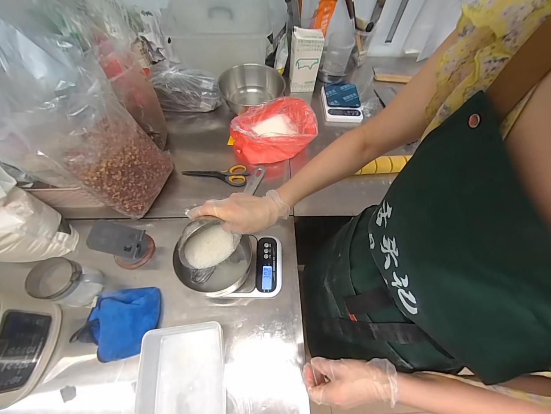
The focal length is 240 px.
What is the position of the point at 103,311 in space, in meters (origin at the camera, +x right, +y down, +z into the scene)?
(-0.356, 0.215, 0.492)

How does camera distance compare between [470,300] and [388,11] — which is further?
[388,11]

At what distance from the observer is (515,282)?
0.186 m

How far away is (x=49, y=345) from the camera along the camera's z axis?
0.484 metres

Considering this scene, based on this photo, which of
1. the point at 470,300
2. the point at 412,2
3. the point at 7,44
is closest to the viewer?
the point at 470,300

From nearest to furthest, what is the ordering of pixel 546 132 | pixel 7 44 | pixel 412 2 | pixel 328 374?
pixel 546 132 < pixel 328 374 < pixel 7 44 < pixel 412 2

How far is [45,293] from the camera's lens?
0.488 meters

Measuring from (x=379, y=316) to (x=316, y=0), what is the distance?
979mm

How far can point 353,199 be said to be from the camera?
710 mm

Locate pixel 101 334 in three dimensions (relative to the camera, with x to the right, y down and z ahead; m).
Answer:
(-0.339, 0.248, 0.464)

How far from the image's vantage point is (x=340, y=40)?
90.6cm

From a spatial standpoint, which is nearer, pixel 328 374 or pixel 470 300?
pixel 470 300

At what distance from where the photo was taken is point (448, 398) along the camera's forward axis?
316 millimetres

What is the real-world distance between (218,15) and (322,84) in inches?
18.52

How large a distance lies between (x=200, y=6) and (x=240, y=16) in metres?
0.158

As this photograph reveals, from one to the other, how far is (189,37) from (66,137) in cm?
49.7

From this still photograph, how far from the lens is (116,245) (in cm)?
52.3

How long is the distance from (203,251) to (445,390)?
0.424 m

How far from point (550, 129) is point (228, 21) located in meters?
1.094

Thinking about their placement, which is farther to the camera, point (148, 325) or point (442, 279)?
point (148, 325)

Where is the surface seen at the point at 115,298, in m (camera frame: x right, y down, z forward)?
(-0.347, 0.199, 0.517)

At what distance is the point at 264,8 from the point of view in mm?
918

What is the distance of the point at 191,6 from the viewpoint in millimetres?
837
